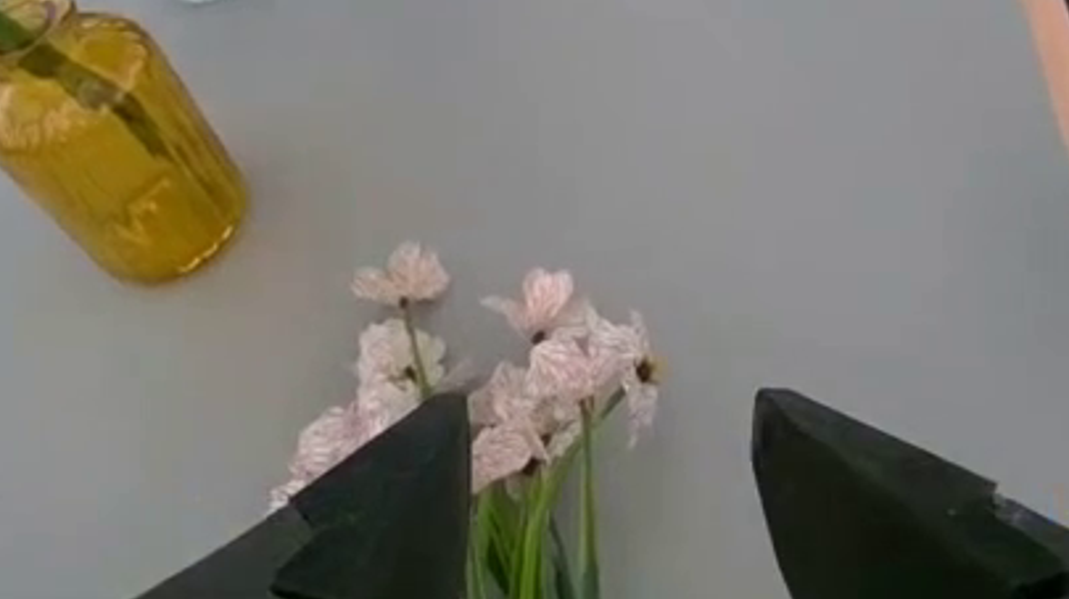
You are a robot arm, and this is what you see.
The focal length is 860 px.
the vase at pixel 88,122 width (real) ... 6 cm.
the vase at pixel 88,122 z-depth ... 25 cm.
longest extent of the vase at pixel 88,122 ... 9 cm.
